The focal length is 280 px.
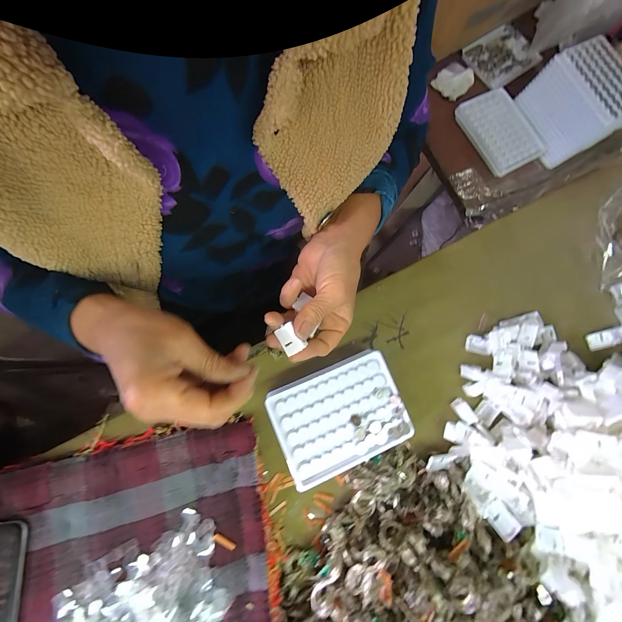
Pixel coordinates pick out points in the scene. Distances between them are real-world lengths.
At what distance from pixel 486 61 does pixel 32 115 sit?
2.101 feet

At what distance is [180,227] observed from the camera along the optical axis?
9.95 inches

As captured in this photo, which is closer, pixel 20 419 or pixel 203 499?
pixel 203 499

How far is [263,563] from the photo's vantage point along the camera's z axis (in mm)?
262

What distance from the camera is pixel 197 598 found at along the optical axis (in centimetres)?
25.0

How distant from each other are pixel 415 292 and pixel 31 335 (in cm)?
133.9

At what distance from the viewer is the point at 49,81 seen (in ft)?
0.434

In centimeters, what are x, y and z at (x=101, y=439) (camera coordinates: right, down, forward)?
(-21.2, 13.0, 27.8)

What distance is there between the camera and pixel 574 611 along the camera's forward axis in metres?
0.249

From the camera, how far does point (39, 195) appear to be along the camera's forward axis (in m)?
0.199

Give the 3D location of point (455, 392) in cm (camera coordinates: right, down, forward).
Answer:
(17.2, 9.8, 32.8)

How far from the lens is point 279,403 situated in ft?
0.916

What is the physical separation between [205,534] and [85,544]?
0.349 feet

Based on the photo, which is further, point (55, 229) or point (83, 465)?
point (83, 465)

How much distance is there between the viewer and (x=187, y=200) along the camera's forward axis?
0.791 ft

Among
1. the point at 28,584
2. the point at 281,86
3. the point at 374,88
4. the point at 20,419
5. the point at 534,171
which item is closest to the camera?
the point at 281,86

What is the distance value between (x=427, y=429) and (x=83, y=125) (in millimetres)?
391

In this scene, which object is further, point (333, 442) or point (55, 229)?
point (333, 442)

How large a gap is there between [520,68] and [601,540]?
0.680 m

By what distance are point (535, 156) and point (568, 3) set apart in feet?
0.809

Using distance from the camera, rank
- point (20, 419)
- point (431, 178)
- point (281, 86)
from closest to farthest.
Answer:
point (281, 86) → point (431, 178) → point (20, 419)

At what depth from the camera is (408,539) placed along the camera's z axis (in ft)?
0.833

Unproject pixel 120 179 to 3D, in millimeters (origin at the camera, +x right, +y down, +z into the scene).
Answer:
(-142, -98, 206)
